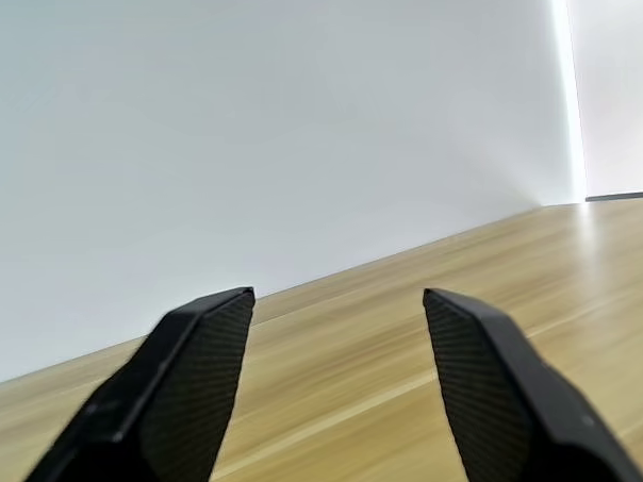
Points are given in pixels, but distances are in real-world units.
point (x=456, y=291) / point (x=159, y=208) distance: 50.7 cm
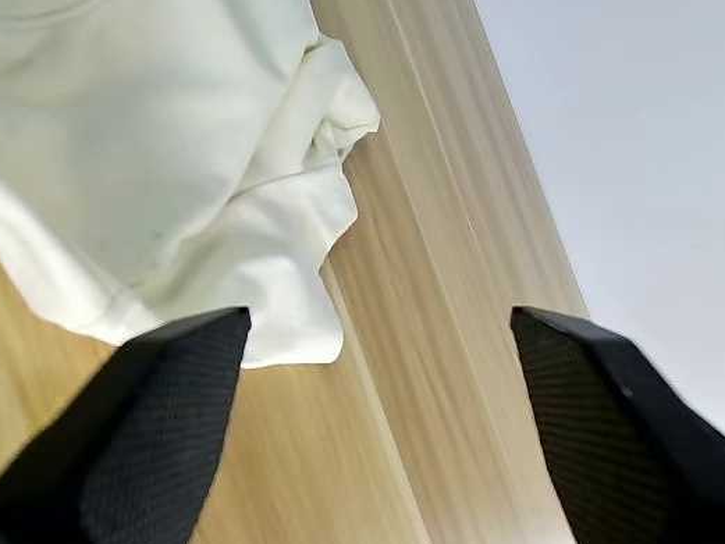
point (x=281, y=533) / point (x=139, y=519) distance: 15.4 cm
